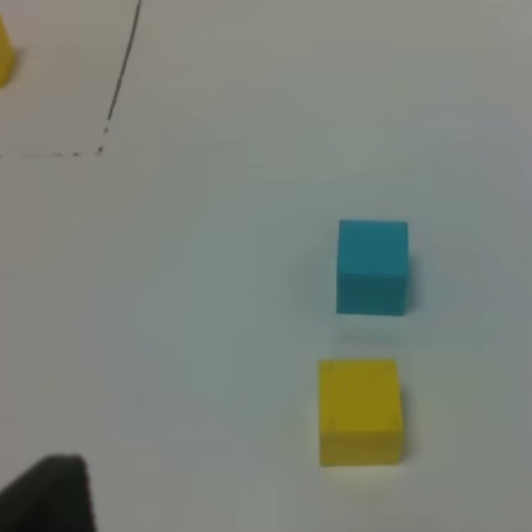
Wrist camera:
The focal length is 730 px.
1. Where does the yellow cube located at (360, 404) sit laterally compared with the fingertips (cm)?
right: 1.9 cm
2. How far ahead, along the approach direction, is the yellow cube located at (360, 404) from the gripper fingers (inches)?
around 8.4 in
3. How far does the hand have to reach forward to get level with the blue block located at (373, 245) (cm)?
around 29.9 cm
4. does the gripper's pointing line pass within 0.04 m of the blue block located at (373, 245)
no
